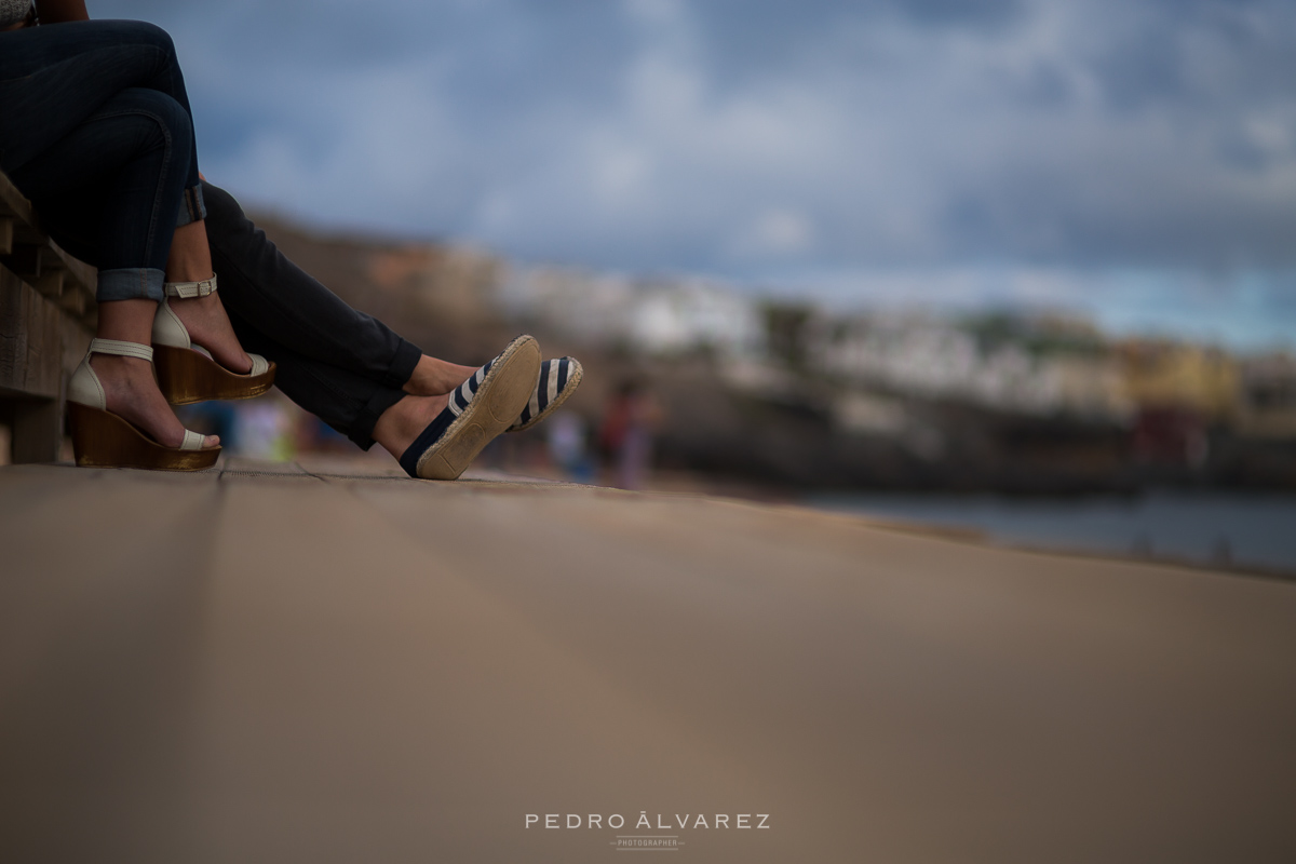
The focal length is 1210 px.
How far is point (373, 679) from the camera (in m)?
1.011
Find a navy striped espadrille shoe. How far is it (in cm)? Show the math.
Position in the image: (475, 414)
Edge pixels: (416, 475), (539, 346)
Size in pixels = sqrt((539 - 416)^2 + (475 - 346)^2) = 178 px
Actual size: about 27.7 cm
Distance from the camera = focal length * actual size / size in pixels = 1210 * 27.7 / 178 = 188.3 cm
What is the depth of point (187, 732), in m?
0.948
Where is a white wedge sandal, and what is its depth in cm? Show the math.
Position in the image: (119, 433)
Edge pixels: (71, 378), (197, 470)
Size in pixels = sqrt((197 - 71)^2 + (470 - 378)^2) = 156 px
Actual size: about 21.6 cm
Distance from the camera = focal length * actual size / size in pixels = 1210 * 21.6 / 156 = 167.5 cm
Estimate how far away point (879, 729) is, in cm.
103.8
